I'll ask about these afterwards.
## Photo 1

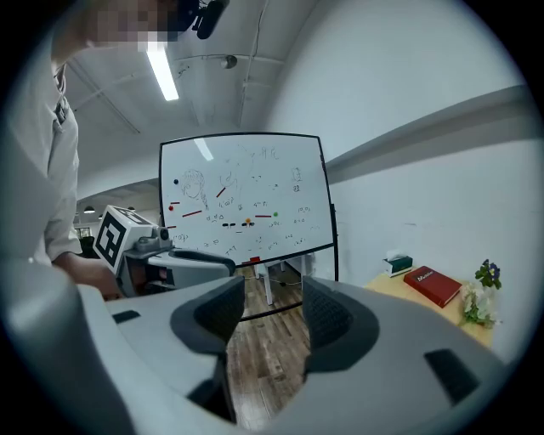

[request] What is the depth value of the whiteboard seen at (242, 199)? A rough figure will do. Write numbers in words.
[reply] Seventy-eight centimetres.
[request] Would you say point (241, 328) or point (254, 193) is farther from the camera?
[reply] Point (241, 328).
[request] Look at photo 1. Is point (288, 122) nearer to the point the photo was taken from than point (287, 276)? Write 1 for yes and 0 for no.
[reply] 1
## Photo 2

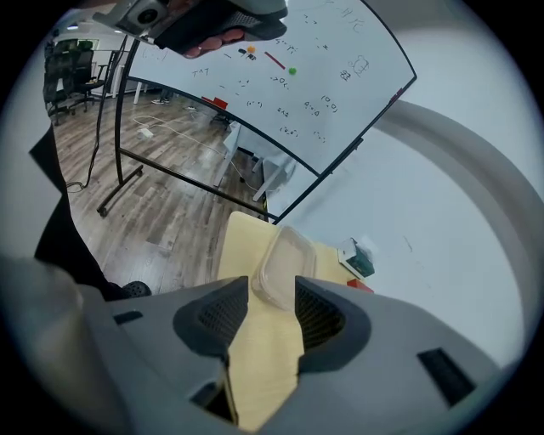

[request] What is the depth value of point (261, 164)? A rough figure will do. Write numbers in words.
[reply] Two hundred twenty-three centimetres.
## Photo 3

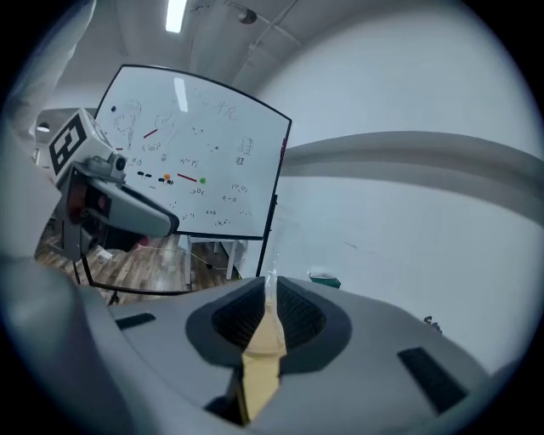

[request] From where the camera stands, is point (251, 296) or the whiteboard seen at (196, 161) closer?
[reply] Point (251, 296).
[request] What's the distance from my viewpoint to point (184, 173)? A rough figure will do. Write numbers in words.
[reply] Fifty-six centimetres.
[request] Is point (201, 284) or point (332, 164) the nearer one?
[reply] Point (332, 164).
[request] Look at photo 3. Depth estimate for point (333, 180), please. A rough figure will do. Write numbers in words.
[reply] Sixty-eight centimetres.
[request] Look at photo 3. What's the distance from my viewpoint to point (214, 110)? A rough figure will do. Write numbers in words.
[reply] Fifty-five centimetres.
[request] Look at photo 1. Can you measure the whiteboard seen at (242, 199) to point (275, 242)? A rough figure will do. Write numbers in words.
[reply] Thirty-four centimetres.
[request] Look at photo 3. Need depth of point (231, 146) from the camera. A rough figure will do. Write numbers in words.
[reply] Sixty-five centimetres.
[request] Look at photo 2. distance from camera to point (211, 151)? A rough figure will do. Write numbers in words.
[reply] One hundred seventy-three centimetres.
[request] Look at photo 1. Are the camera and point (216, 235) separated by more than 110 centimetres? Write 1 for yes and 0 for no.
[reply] 0
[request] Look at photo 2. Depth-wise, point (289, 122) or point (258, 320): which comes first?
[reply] Point (258, 320).
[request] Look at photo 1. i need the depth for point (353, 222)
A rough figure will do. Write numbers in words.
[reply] Ninety-two centimetres.
